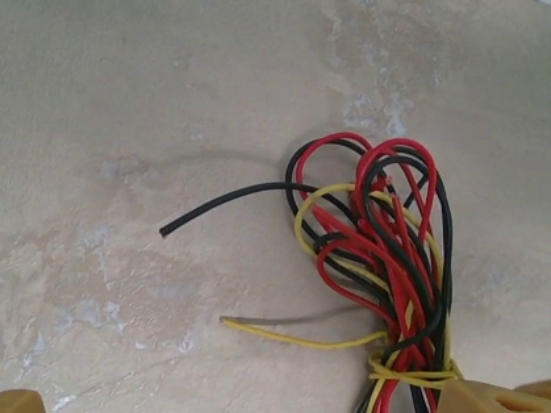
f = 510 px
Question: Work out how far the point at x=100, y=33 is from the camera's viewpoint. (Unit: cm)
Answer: 22.5

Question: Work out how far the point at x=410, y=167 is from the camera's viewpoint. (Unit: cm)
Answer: 29.0

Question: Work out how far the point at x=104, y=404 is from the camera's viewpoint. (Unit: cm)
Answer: 21.0

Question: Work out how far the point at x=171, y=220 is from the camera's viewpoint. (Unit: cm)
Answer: 23.1

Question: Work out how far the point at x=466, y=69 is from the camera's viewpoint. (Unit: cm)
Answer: 31.9

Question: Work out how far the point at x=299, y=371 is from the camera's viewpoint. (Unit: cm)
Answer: 25.2

